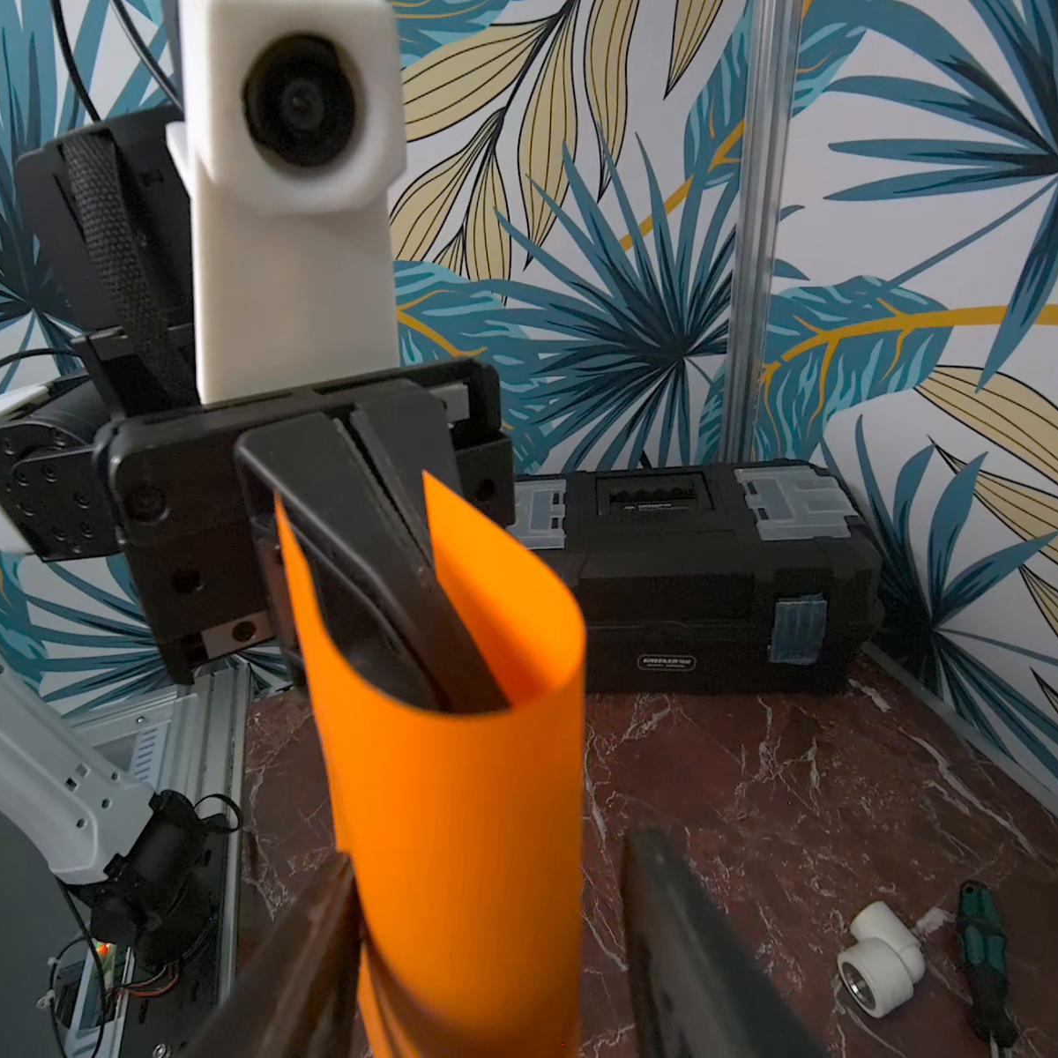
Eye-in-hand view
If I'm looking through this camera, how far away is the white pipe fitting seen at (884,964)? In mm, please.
Roughly 423 mm
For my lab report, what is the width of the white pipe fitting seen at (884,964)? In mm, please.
Roughly 60 mm
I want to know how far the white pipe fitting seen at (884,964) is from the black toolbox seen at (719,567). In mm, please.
Roughly 301 mm
